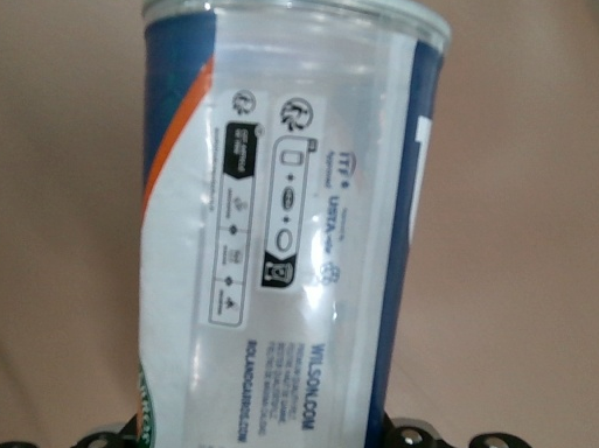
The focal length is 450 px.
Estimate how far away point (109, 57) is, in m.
0.273
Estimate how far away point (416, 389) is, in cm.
28.9
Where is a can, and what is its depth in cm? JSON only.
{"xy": [291, 81], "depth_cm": 9.4}
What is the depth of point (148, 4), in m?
0.098
